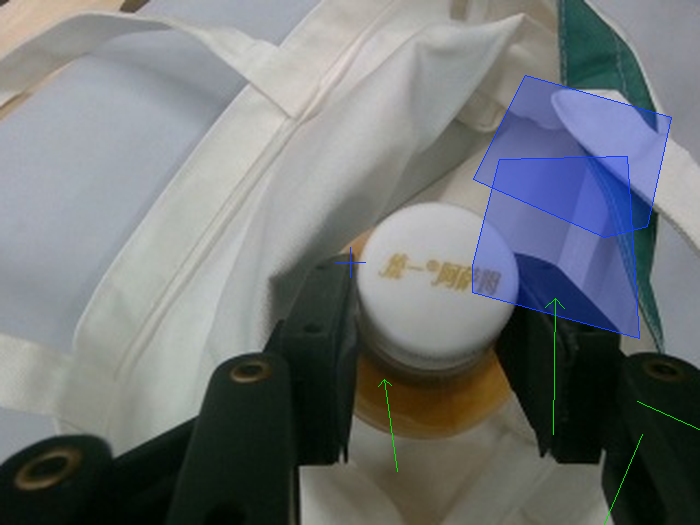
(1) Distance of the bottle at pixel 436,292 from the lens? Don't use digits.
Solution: Nine centimetres
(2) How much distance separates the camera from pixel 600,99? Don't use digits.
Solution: Nineteen centimetres
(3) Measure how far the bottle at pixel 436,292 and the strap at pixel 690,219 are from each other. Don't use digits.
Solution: Twelve centimetres
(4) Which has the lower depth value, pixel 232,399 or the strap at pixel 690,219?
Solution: Pixel 232,399
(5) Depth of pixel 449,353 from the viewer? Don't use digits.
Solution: Nine centimetres
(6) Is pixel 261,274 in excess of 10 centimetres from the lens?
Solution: Yes
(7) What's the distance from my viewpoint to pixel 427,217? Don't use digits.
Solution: Nine centimetres
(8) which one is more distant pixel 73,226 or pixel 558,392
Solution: Pixel 73,226
